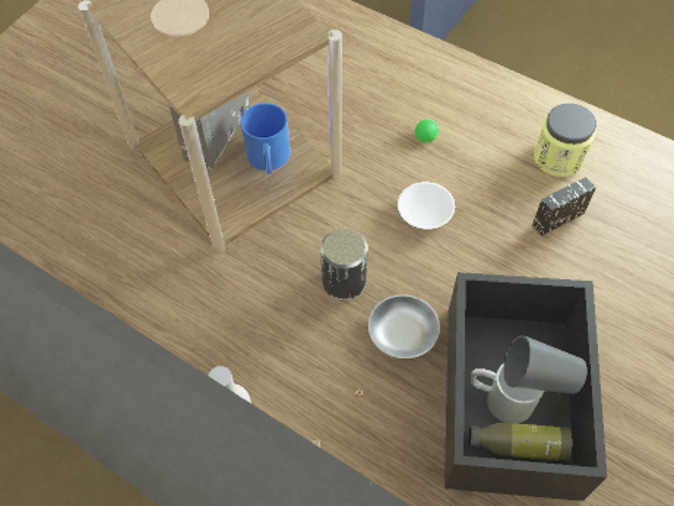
The bottle at pixel (x=524, y=440) — depth in cm?
Answer:
116
How far does the camera sit from the cup at pixel (x=543, y=367) in cm?
Answer:
110
Quick one: depth of the box at pixel (x=563, y=205) in cm?
Answer:
135
For the log: distance between the box at pixel (x=563, y=205) and the bottle at pixel (x=524, y=440) in cm?
Answer:
41
